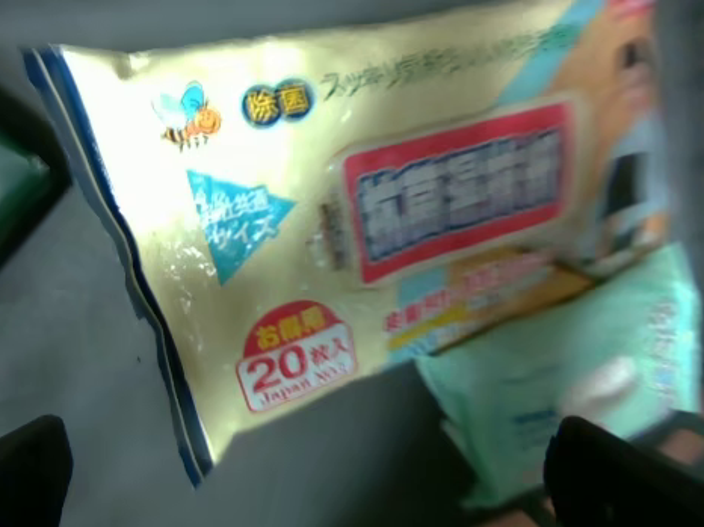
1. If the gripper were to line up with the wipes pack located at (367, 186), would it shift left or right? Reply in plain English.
From the hand's current position, the wipes pack located at (367, 186) is to the right.
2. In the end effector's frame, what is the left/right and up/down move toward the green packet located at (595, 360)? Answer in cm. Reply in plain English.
In the gripper's own frame, pointing the fingers straight at the green packet located at (595, 360) calls for a shift of 11.6 cm to the right and 4.6 cm down.
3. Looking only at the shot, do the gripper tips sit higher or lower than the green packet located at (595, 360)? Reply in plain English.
The gripper tips are lower in the shot.
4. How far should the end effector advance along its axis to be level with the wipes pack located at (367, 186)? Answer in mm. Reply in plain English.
In the pointing direction, the distance still to close between the jaws and the wipes pack located at (367, 186) is 82 mm.
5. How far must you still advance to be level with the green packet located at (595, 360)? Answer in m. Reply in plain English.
The gripper's remaining advance to be level with the green packet located at (595, 360) is 0.090 m.
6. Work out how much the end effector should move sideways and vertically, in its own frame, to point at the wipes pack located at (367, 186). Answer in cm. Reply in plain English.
The in-plane displacement from the gripper axis to the wipes pack located at (367, 186) amounts to 1.9 cm to the right and 2.8 cm up.
